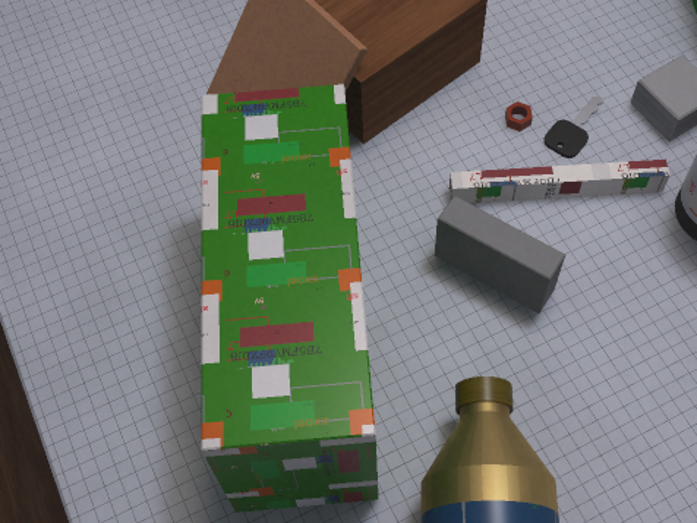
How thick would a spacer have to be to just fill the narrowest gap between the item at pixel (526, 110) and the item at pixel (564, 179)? 40 mm
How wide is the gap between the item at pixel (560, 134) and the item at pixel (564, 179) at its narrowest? 17 mm
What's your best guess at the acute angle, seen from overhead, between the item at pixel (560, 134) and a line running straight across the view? 51 degrees
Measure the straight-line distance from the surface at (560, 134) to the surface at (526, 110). 27 mm
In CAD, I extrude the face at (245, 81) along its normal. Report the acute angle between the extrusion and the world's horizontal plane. 37 degrees
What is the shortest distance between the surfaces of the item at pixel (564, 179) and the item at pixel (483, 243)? 21 mm
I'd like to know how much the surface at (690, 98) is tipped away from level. 0 degrees
